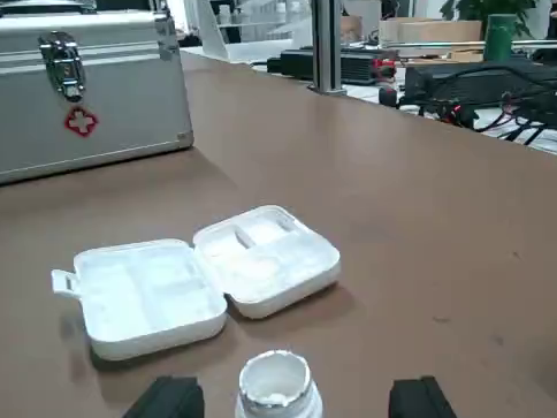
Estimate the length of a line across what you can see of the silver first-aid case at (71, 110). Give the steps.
True size: about 15.8 cm
Opposite edges: (66, 14), (74, 168)
Size in the image = sqrt((74 - 66)^2 + (168 - 14)^2) = 154 px
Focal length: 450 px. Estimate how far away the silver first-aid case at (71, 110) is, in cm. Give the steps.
Distance from the camera = focal length * true size / size in the image = 450 * 15.8 / 154 = 46.2 cm
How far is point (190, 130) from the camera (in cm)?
55.8
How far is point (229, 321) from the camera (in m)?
0.271
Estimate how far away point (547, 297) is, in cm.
28.5
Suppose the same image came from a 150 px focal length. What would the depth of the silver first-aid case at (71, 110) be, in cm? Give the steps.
Distance from the camera = focal length * true size / size in the image = 150 * 15.8 / 154 = 15.4 cm
